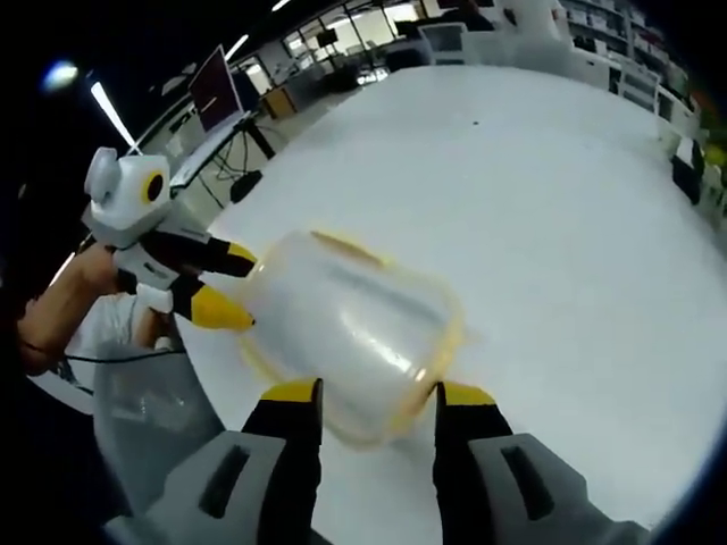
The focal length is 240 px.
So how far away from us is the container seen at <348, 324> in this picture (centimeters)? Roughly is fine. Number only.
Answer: 22
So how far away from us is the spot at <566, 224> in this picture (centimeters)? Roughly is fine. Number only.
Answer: 19
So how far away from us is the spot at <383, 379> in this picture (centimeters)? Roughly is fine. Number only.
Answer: 18
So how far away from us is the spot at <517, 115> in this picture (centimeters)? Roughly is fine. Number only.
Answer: 31
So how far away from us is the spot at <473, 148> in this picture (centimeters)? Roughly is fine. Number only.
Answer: 29
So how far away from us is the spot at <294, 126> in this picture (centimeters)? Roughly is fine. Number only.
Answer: 308
